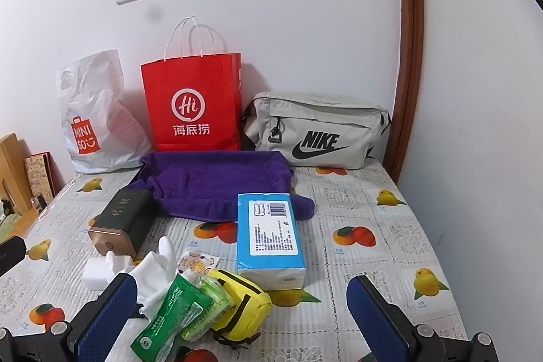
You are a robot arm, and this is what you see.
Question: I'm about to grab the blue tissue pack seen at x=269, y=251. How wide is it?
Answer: approx. 8.7 cm

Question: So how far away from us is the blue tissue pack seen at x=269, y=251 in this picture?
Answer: approx. 32.2 cm

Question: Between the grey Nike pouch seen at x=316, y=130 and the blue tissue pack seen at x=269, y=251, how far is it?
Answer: approx. 36.4 cm

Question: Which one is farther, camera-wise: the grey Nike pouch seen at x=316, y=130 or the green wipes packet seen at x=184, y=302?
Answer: the grey Nike pouch

